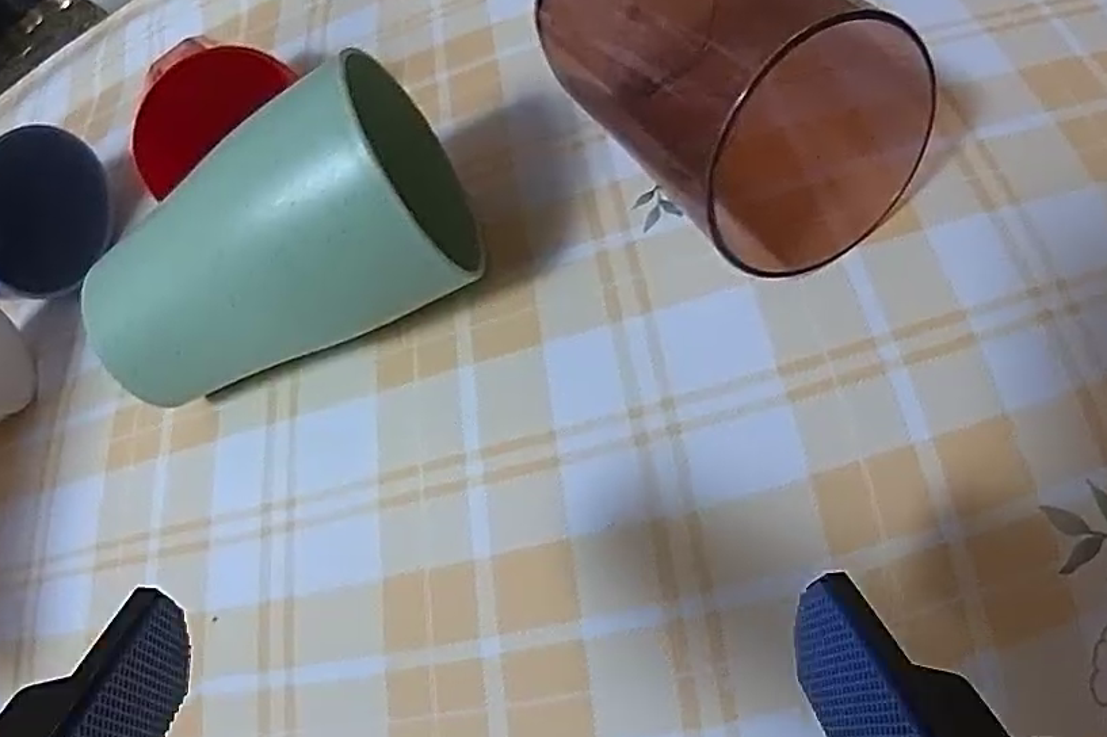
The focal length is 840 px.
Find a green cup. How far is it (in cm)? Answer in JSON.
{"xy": [328, 214], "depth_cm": 19.4}
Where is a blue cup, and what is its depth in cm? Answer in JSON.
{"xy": [19, 221], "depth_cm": 30.2}
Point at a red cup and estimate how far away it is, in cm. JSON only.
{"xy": [199, 92], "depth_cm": 27.0}
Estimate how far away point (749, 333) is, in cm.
19.9
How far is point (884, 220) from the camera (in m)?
0.198
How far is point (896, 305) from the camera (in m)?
0.186
